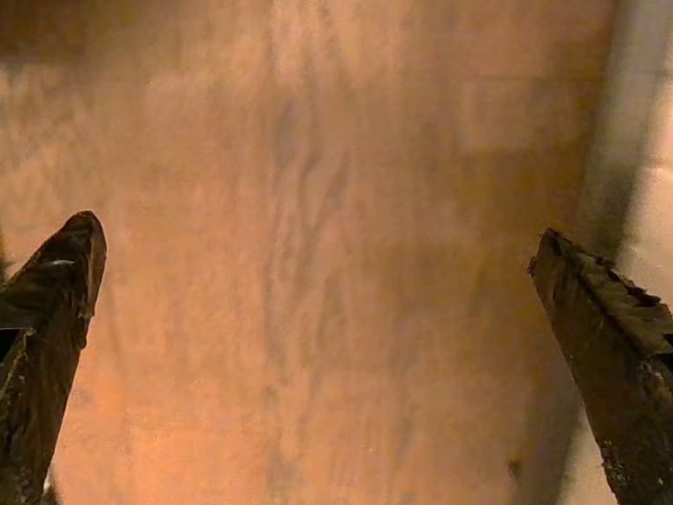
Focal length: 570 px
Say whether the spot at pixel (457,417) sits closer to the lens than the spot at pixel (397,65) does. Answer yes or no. no
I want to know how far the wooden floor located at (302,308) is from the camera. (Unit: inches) 18.6 inches
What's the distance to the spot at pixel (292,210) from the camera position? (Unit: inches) 17.3 inches
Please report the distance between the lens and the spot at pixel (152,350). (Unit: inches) 19.0 inches
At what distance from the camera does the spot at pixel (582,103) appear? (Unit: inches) 16.6 inches
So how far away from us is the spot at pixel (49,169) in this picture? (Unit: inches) 16.5 inches
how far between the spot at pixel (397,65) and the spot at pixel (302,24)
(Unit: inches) 2.8 inches
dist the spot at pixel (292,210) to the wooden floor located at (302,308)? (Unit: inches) 3.4 inches
